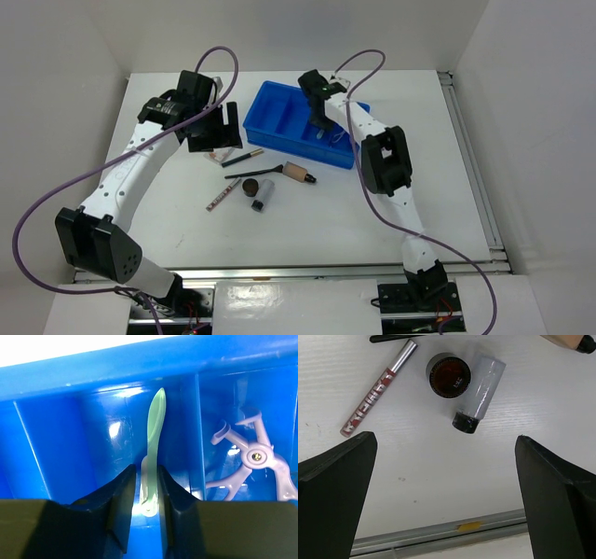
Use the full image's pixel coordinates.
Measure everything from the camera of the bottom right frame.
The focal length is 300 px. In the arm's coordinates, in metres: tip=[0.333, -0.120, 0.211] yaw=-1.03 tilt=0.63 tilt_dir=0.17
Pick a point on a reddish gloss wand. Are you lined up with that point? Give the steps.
Reddish gloss wand: pixel (377, 389)
Going straight down, the gripper lands at: (407, 370)
Offset right in the picture ~ -0.034 m
Offset up in the picture ~ -0.018 m
Picture right, in the arm's axes = (cos(yaw), sin(yaw)) = (cos(-1.03), sin(-1.03)) = (0.515, -0.857)
Picture up, in the arm's axes = (-sin(yaw), cos(yaw)) = (0.857, 0.515)
Move = offset right * picture right + offset up * picture up = -0.034 * (0.515, -0.857) + (-0.018) * (0.857, 0.515) = (-0.033, 0.020) m
Target = tip + move = (0.333, -0.120) + (-0.033, 0.020) = (0.300, -0.100) m
Length of the move = sqrt((-0.033)**2 + 0.020**2) = 0.039 m
Lined up (within 0.02 m)? 0.039 >= 0.02, so no
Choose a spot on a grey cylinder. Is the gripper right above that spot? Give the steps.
Grey cylinder: pixel (478, 393)
Going straight down, the gripper lands at: (407, 370)
Offset right in the picture ~ 0.076 m
Offset up in the picture ~ -0.023 m
Picture right, in the arm's axes = (cos(yaw), sin(yaw)) = (cos(-1.03), sin(-1.03)) = (0.515, -0.857)
Picture up, in the arm's axes = (-sin(yaw), cos(yaw)) = (0.857, 0.515)
Move = offset right * picture right + offset up * picture up = 0.076 * (0.515, -0.857) + (-0.023) * (0.857, 0.515) = (0.019, -0.077) m
Target = tip + move = (0.333, -0.120) + (0.019, -0.077) = (0.352, -0.197) m
Length of the move = sqrt(0.019**2 + (-0.077)**2) = 0.079 m
Lined up (within 0.02 m)? 0.079 >= 0.02, so no
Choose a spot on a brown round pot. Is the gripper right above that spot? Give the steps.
Brown round pot: pixel (448, 374)
Going straight down, the gripper lands at: (407, 370)
Offset right in the picture ~ 0.040 m
Offset up in the picture ~ -0.001 m
Picture right, in the arm's axes = (cos(yaw), sin(yaw)) = (cos(-1.03), sin(-1.03)) = (0.515, -0.857)
Picture up, in the arm's axes = (-sin(yaw), cos(yaw)) = (0.857, 0.515)
Move = offset right * picture right + offset up * picture up = 0.040 * (0.515, -0.857) + (-0.001) * (0.857, 0.515) = (0.020, -0.035) m
Target = tip + move = (0.333, -0.120) + (0.020, -0.035) = (0.353, -0.155) m
Length of the move = sqrt(0.020**2 + (-0.035)**2) = 0.040 m
Lined up (within 0.02 m)? 0.040 >= 0.02, so no
